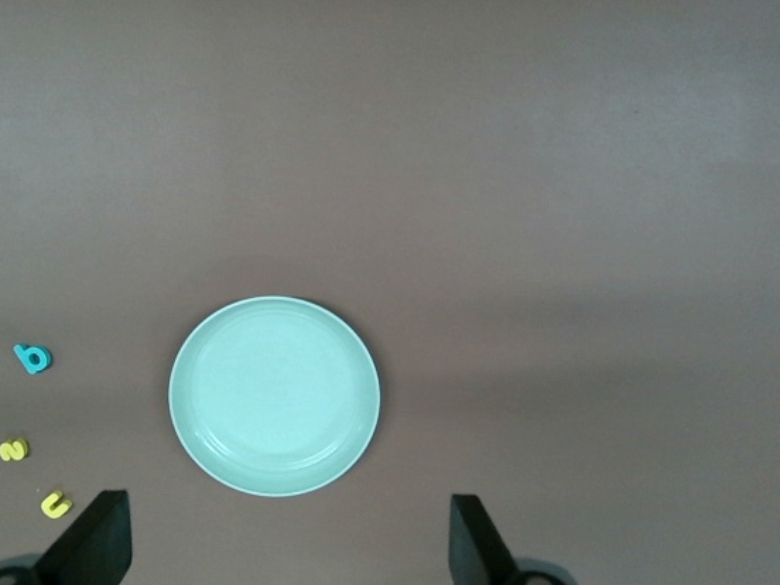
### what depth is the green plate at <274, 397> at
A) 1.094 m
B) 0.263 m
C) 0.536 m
C)

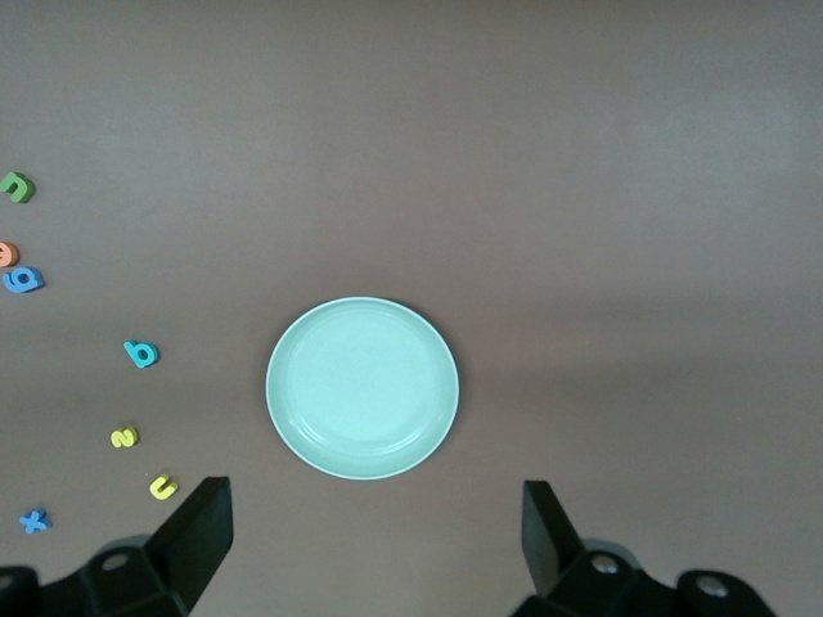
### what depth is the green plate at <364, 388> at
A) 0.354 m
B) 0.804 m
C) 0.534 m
C)

